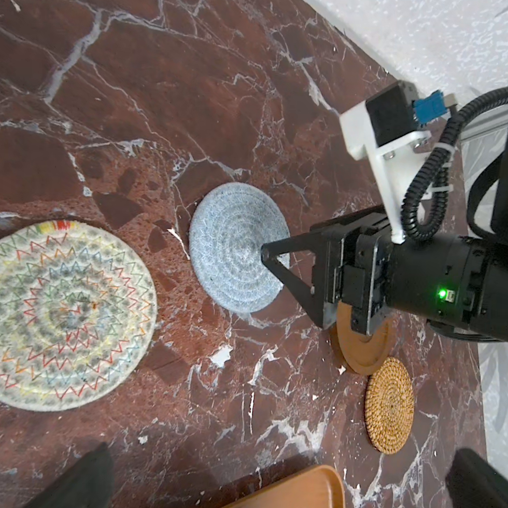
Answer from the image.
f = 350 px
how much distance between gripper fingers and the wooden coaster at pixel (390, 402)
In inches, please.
14.9 in
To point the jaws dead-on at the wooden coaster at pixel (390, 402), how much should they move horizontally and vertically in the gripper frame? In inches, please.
5.5 in to the right; 9.5 in down
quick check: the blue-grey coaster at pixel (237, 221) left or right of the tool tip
left
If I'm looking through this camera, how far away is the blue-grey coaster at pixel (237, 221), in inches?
11.9 in
